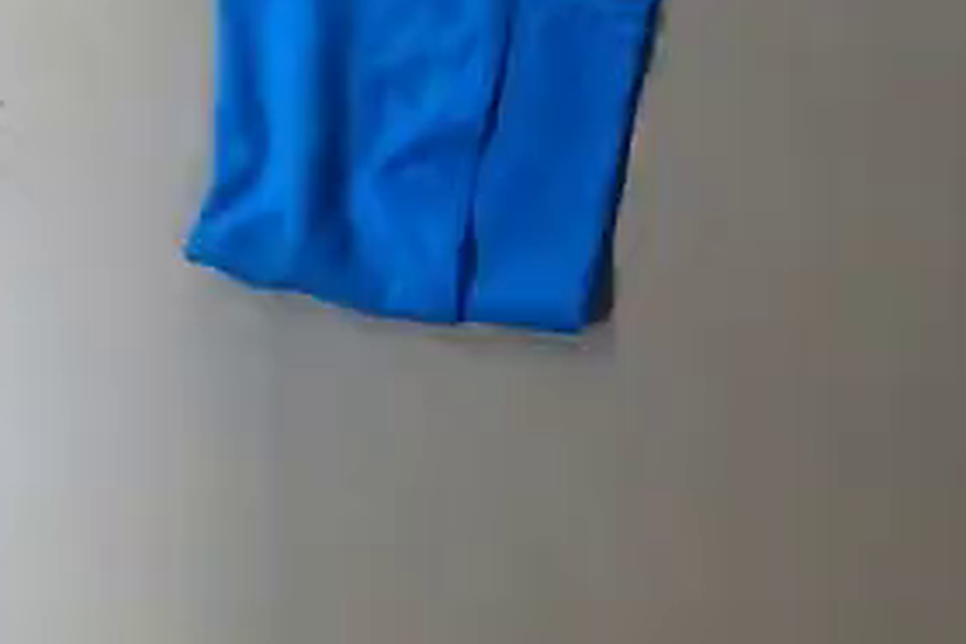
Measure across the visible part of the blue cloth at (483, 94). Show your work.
Real span ≈ 17.1 cm
Endpoints: (219, 65), (635, 112)
Span in pixels = √((635 - 219)² + (112 - 65)²) = 419 px
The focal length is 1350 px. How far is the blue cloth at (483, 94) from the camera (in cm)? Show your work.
Distance from the camera = focal length · real span / span in pixels = 1350 · 17.1 / 419 = 55.1 cm
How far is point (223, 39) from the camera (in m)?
0.544
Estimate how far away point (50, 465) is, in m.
0.587
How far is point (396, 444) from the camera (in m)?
0.581
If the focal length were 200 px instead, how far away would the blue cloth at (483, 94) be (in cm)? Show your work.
Distance from the camera = focal length · real span / span in pixels = 200 · 17.1 / 419 = 8.2 cm
